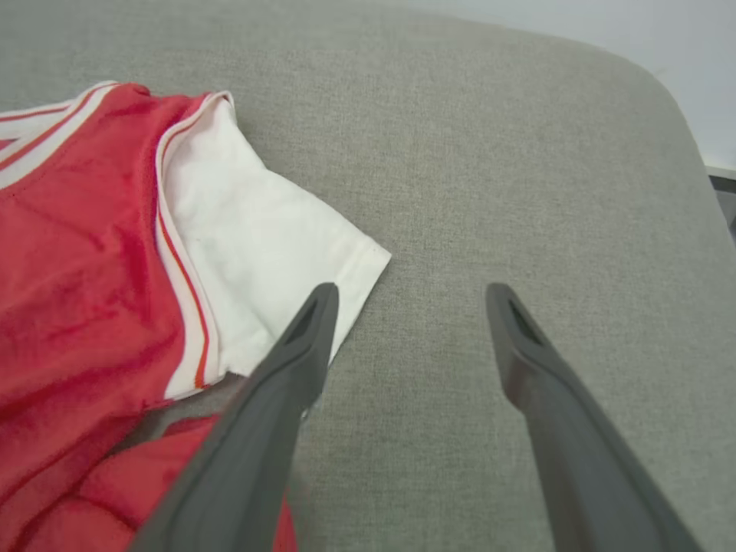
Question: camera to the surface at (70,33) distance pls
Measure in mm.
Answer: That's 249 millimetres.

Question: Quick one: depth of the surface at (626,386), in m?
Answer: It's about 0.19 metres away.

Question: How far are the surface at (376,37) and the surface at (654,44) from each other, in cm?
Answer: It's about 46 centimetres.

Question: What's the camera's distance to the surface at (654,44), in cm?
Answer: Depth: 47 centimetres.

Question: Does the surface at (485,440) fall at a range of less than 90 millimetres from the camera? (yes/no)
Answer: no

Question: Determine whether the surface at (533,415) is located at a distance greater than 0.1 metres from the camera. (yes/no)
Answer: no

